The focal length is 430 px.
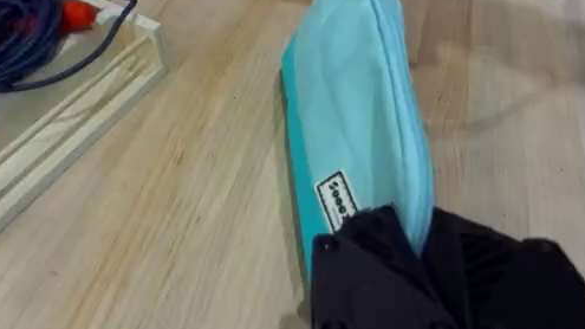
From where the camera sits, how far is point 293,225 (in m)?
0.268

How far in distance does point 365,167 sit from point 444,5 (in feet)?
0.965

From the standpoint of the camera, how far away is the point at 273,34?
0.380 m

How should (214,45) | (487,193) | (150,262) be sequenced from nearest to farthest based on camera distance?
(150,262) → (487,193) → (214,45)

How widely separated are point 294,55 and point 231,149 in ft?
0.253

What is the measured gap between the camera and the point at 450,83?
1.180 feet

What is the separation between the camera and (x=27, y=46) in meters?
0.265

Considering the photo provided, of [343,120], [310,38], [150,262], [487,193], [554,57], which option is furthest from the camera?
[554,57]

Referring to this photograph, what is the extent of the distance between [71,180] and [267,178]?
0.406ft

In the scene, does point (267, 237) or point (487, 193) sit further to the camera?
point (487, 193)

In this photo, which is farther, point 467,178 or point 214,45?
point 214,45

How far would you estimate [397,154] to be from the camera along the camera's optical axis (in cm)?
19.6

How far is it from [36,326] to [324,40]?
218 mm

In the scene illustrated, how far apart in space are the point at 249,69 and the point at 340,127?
0.492ft

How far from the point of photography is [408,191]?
0.616ft

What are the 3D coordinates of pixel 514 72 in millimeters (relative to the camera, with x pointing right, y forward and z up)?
(194, 374, 80)

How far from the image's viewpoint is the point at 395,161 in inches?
7.71

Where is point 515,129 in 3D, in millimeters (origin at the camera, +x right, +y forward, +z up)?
(175, 333, 27)

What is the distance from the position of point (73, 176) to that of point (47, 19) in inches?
3.90

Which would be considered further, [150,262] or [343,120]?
[150,262]

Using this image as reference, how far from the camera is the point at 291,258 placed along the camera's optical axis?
25.5cm

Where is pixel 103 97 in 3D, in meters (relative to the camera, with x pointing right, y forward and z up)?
(-0.131, 0.306, 0.046)

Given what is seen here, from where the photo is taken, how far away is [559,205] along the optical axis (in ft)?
0.958
